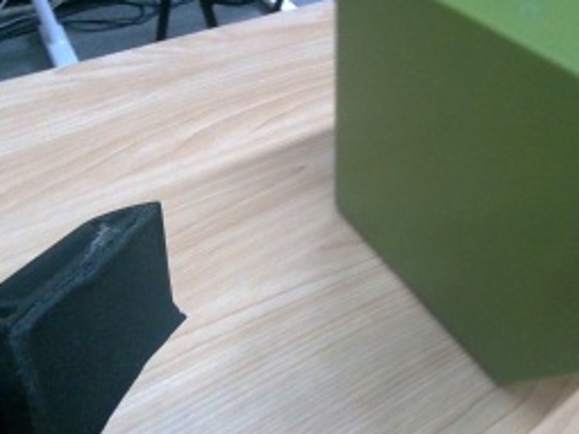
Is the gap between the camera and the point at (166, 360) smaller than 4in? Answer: no
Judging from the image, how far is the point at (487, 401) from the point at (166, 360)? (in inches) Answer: 5.0in
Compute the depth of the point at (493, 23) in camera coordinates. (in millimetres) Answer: 122mm
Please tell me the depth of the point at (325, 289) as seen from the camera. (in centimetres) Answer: 22.4cm
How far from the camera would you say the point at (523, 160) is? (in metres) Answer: 0.129m
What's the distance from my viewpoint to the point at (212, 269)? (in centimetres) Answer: 23.7cm
